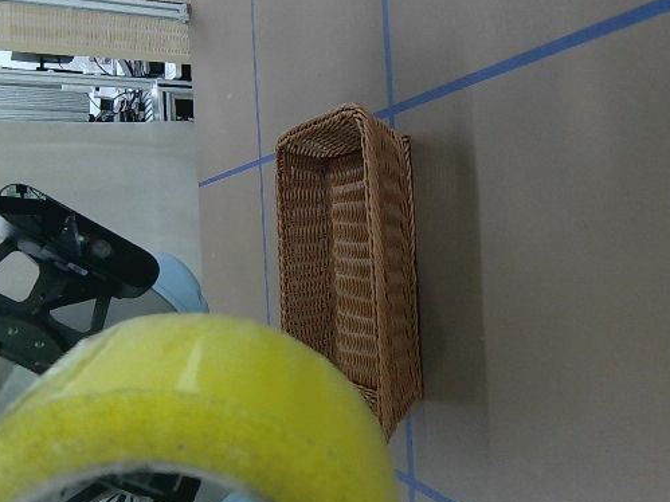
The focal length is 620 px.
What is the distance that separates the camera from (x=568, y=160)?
0.461 meters

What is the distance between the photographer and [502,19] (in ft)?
1.679

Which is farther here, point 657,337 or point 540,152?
point 540,152

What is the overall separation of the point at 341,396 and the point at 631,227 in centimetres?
35.7

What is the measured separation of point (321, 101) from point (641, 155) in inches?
18.92

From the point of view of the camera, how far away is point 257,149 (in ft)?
3.414

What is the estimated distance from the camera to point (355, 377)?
73.2cm

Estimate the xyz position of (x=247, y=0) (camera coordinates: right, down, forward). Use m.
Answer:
(-0.150, -0.430, 1.044)

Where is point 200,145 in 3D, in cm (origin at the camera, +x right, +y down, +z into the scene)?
(-29.5, -23.2, 134.6)

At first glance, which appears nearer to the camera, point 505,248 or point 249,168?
point 505,248

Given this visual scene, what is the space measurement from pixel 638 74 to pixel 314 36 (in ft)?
1.645

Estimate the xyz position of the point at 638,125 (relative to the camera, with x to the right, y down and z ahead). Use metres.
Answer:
(0.199, -0.083, 0.410)

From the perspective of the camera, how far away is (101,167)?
162.9 centimetres

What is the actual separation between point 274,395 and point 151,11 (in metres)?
1.355

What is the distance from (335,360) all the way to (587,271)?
1.310 feet

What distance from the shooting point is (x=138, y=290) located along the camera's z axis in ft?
1.025

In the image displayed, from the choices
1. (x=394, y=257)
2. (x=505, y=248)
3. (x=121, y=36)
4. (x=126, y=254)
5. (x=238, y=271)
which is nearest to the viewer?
(x=126, y=254)

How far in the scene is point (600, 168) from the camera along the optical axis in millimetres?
437

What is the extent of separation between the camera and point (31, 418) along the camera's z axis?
0.322 ft

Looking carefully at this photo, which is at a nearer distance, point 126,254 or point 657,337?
point 126,254

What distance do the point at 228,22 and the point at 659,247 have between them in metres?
0.941

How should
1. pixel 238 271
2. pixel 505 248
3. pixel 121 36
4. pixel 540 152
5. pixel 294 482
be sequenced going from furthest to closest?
pixel 121 36
pixel 238 271
pixel 505 248
pixel 540 152
pixel 294 482

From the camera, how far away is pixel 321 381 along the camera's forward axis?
0.124 meters
